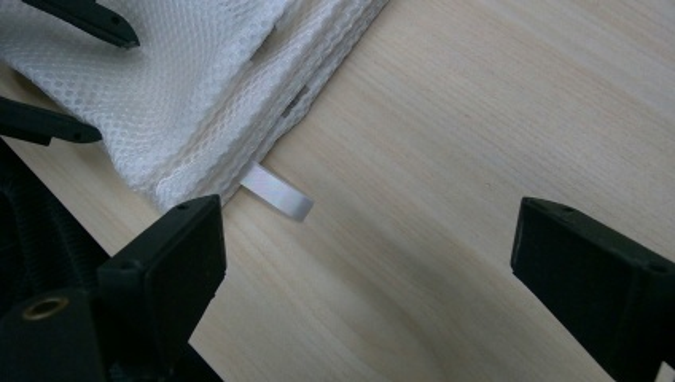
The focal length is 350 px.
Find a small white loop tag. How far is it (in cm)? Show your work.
Location: (274, 191)
Edge pixels: (246, 172), (307, 213)
Size in pixels = √((307 − 246)² + (213 − 172)²) = 73 px
Real size ≈ 3.2 cm
Distance from the camera = focal length × real size / size in pixels = 350 × 3.2 / 73 = 15.3 cm
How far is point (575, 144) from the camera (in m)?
0.128
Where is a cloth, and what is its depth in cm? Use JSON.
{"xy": [190, 99], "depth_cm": 15.2}
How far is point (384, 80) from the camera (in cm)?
14.4
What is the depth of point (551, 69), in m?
0.132
